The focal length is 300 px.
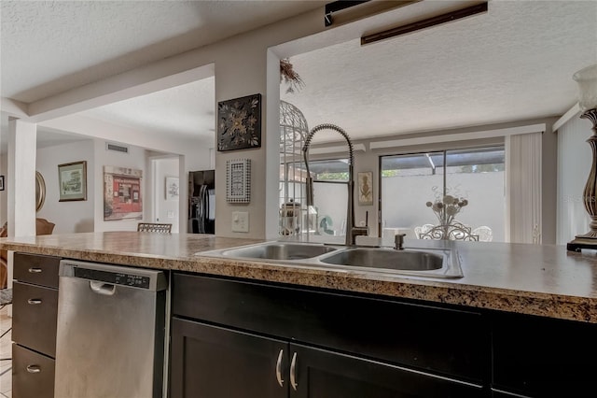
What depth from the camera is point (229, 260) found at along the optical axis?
0.93m

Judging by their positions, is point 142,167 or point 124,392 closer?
point 124,392

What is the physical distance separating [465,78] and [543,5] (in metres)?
1.09

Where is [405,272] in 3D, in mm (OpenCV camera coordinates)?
(271, 186, 755)

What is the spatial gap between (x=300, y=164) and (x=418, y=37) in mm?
1165

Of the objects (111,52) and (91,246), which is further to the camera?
(111,52)

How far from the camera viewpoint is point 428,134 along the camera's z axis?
479 cm

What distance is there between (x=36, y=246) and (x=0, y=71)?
6.00ft

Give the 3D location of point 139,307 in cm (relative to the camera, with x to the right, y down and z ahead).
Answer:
(-56, 38, 104)

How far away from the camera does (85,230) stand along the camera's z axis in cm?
470

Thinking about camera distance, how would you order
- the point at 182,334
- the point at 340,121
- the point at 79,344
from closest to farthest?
the point at 182,334 → the point at 79,344 → the point at 340,121

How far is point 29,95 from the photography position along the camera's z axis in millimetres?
2777

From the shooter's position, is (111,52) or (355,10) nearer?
(355,10)

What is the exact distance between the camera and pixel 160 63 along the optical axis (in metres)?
2.06

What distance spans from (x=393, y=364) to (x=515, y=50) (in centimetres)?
249

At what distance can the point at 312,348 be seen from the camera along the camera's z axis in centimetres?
79

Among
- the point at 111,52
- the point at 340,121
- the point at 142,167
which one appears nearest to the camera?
the point at 111,52

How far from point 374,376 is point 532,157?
469 cm

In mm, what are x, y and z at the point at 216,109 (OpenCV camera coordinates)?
(-500, -546, 1826)

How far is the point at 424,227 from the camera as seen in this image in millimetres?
4957

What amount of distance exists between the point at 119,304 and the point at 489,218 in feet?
16.6

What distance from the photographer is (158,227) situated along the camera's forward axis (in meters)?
4.05

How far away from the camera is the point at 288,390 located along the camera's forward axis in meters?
0.81
